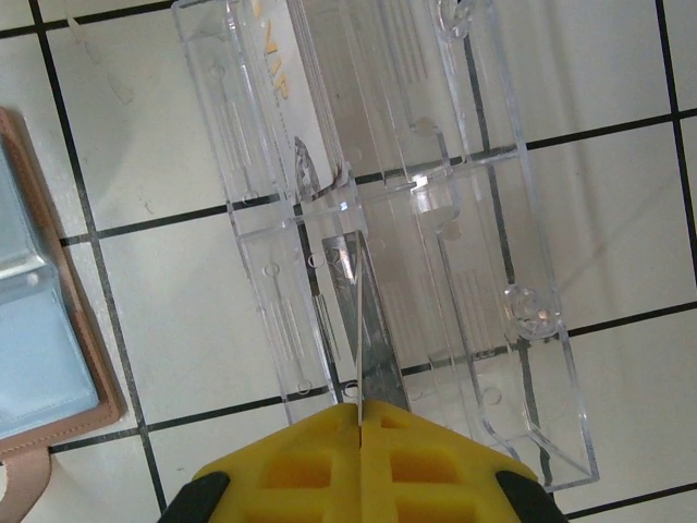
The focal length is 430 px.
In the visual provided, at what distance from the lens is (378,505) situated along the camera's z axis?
5.5 centimetres

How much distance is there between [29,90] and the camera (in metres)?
0.201

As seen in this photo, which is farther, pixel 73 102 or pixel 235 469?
pixel 73 102

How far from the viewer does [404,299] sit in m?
0.218

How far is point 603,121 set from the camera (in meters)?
0.217

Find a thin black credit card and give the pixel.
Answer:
[370, 349]

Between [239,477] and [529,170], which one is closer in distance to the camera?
[239,477]

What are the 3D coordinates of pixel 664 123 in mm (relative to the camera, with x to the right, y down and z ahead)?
(163, -73, 219)

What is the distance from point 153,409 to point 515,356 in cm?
18.7

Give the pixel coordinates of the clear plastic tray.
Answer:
(523, 316)

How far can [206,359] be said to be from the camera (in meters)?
0.215

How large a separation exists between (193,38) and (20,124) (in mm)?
92

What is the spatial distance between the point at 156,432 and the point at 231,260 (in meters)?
0.095

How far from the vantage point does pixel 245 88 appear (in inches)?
8.13

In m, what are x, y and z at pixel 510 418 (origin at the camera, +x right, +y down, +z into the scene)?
(0.085, 0.081, 0.226)

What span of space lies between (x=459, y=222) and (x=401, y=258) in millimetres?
34

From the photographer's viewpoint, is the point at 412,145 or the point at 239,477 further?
the point at 412,145

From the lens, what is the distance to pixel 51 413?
8.01 inches

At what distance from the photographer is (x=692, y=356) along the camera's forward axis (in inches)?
9.01
